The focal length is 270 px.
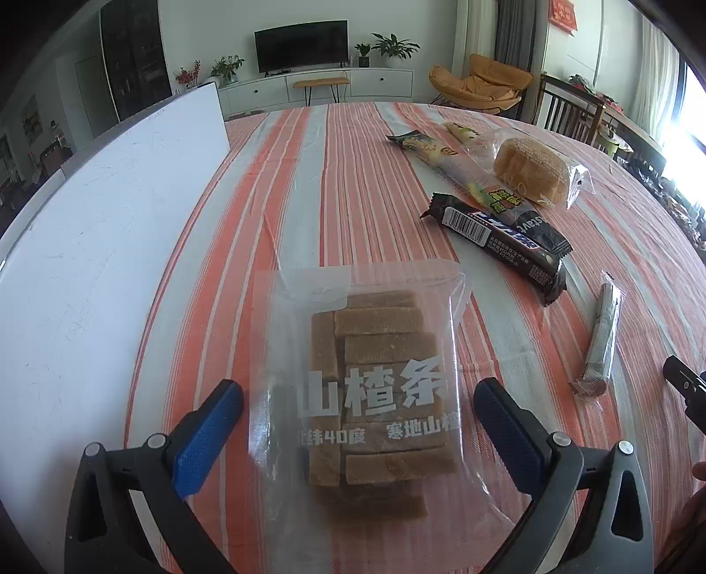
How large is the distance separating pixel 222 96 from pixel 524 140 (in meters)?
2.88

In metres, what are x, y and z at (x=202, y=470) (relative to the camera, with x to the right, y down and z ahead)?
(-0.051, 0.056, 0.067)

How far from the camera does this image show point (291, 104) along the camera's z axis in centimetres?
203.0

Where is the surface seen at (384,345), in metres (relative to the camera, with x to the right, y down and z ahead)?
(0.010, 0.015, 0.098)

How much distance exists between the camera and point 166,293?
146 millimetres

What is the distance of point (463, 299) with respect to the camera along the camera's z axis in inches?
5.50

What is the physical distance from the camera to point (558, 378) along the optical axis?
0.11 metres

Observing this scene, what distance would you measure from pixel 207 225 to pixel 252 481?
0.595 feet

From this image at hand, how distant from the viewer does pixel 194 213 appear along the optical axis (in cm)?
19.6

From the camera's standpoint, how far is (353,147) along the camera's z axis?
0.26 metres

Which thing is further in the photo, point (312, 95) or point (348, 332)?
point (312, 95)

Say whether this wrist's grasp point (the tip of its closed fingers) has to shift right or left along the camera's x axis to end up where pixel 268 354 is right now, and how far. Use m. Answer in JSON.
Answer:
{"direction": "left", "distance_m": 0.042}

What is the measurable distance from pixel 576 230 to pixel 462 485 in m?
0.24

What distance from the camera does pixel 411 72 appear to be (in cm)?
183.7

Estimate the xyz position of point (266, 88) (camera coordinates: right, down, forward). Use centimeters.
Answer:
(-84.8, -202.1, 185.1)

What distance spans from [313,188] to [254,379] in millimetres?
158

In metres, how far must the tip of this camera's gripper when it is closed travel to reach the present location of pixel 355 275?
0.05

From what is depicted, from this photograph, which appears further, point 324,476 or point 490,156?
point 490,156

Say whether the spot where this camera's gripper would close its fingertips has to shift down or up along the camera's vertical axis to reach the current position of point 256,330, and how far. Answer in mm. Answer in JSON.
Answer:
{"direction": "up", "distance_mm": 21}

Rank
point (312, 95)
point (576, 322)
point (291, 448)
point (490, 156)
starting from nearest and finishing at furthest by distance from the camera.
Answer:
point (291, 448) → point (576, 322) → point (490, 156) → point (312, 95)

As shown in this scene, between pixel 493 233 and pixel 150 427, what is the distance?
0.22 m

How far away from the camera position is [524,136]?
18.3 centimetres

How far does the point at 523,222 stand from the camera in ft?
0.54

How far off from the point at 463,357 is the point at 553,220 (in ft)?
0.58

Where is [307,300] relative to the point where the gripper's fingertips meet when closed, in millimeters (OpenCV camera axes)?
(-25, -36, 11)

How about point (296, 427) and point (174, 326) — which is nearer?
point (296, 427)

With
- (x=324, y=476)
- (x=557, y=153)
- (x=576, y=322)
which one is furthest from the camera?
(x=557, y=153)
